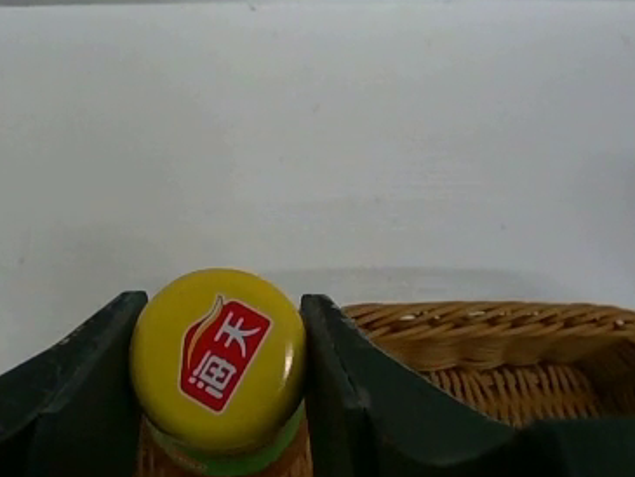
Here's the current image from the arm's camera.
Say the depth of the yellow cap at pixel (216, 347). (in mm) I'd estimate 120 mm.
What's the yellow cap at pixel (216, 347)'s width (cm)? Around 3.0 cm across.
